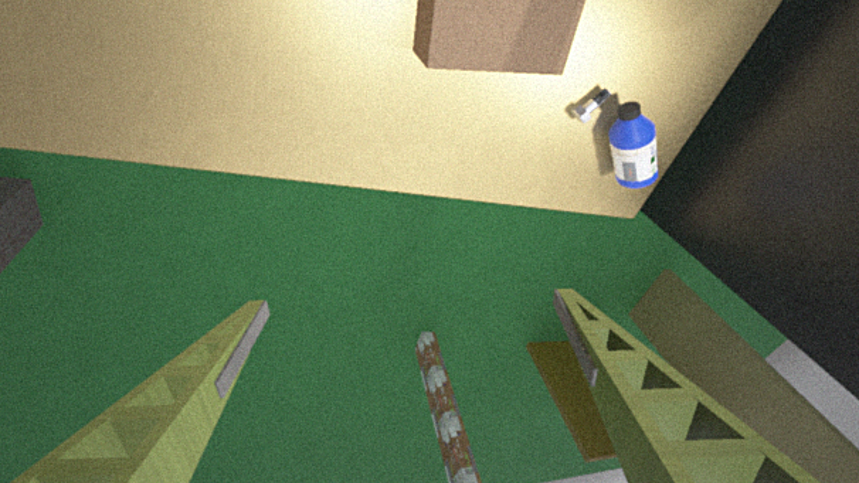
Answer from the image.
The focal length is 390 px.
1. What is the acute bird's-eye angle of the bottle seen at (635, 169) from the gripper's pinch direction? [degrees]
68
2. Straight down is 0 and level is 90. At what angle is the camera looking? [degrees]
43
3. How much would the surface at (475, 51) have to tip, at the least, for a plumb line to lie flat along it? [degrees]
90
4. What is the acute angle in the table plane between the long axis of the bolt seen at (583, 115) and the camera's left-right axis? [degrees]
41
